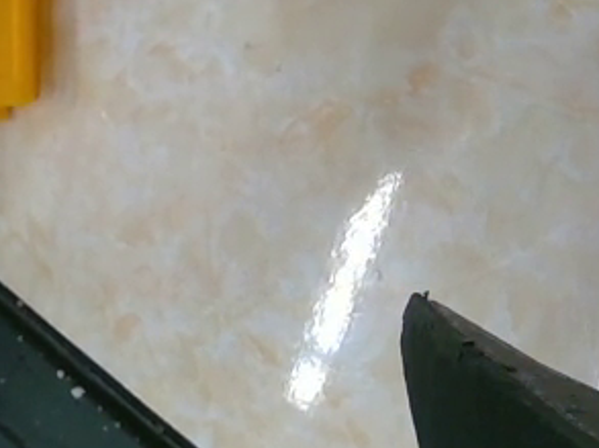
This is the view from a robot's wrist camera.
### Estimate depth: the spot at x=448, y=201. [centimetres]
Approx. 33.3 cm.

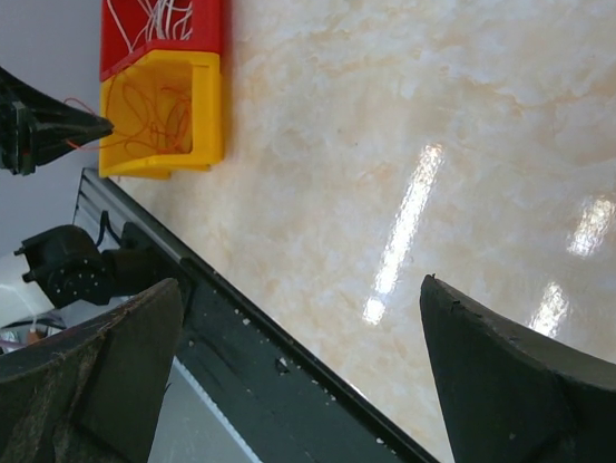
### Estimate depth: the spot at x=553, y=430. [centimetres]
Approx. 7.0 cm.

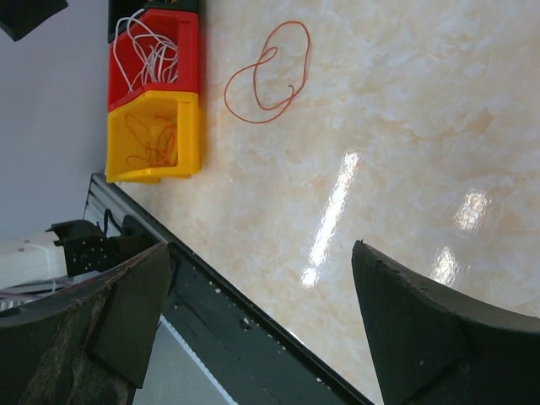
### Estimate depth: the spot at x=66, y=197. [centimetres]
Approx. 76.6 cm.

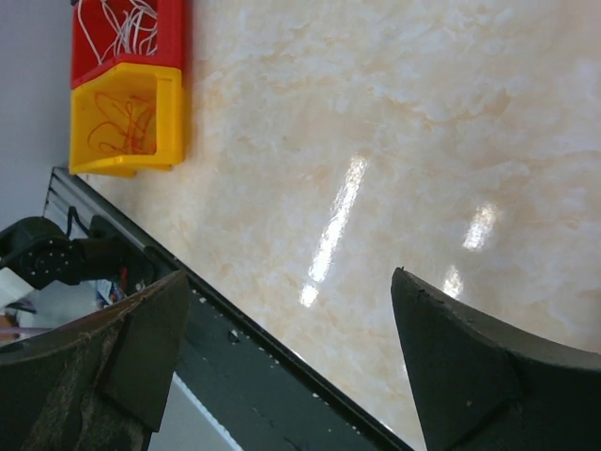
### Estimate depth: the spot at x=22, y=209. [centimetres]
Approx. 72.1 cm.

